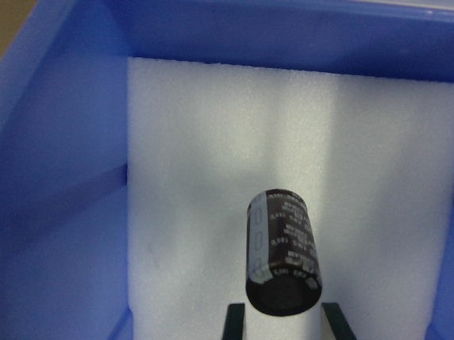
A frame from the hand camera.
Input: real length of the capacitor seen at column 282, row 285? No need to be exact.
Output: Roughly 6 centimetres.
